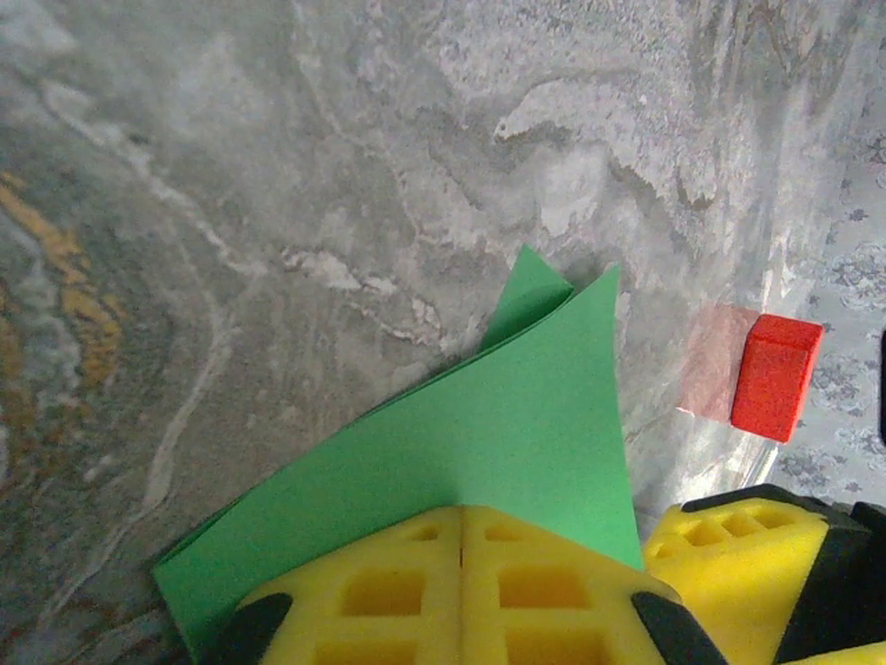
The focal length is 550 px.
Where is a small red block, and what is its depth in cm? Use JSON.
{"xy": [782, 345], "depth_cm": 27.3}
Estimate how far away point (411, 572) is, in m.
0.070
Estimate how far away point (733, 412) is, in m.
0.302
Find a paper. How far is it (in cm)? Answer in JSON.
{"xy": [515, 432], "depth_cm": 10.1}
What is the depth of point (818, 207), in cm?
36.3
